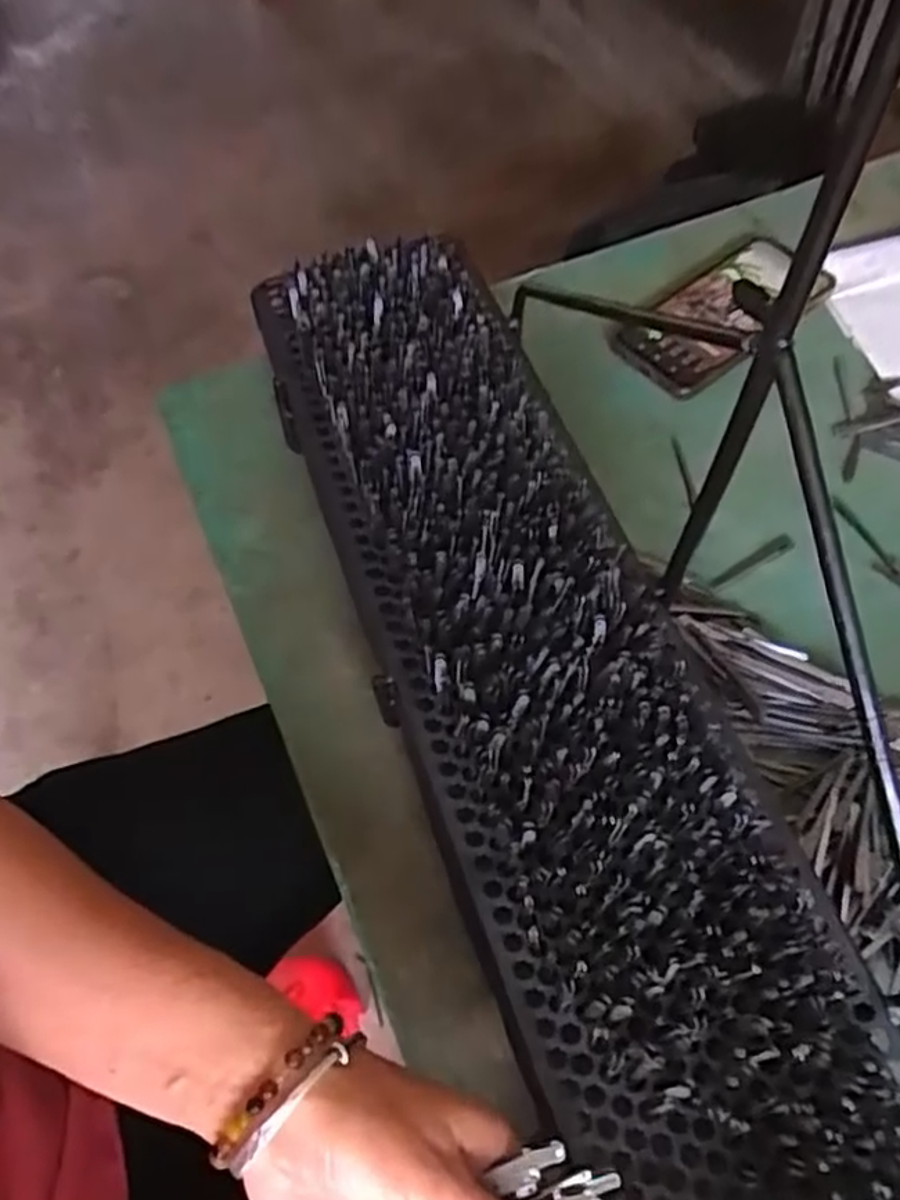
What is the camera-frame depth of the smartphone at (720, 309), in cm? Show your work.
Edges: (634, 368), (791, 253)
Actual span across the line of sight ≈ 13.8 cm
Span in pixels = √((791 - 634)² + (368 - 253)²) = 195 px
Focal length ≈ 840 px
Depth = focal length × actual span / span in pixels = 840 × 13.8 / 195 = 59.4 cm
